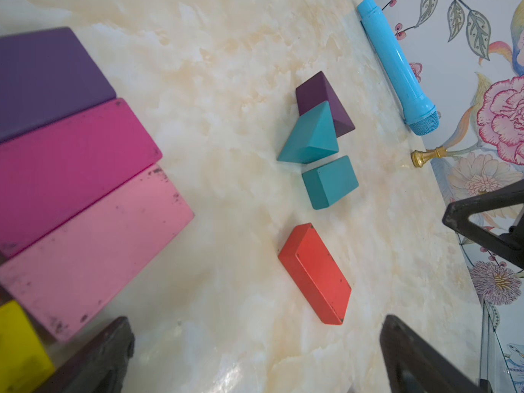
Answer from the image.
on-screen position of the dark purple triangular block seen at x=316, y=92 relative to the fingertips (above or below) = above
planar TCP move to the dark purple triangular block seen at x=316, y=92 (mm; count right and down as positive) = +48, -58
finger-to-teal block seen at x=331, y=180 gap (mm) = 137
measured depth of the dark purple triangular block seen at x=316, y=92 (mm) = 213
